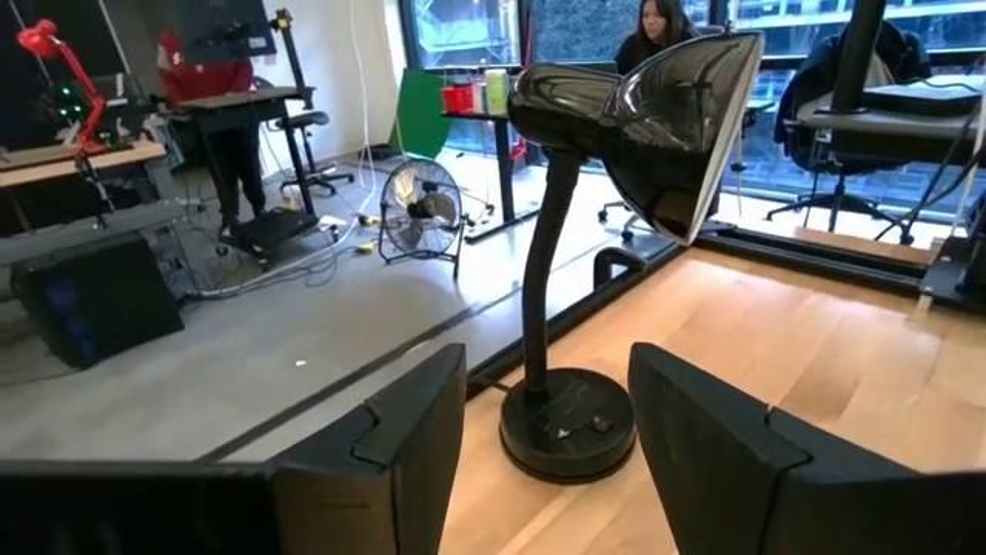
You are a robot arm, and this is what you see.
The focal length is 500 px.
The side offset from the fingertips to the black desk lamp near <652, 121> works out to 83mm right.
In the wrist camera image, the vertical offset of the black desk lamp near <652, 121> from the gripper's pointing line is 44mm up.
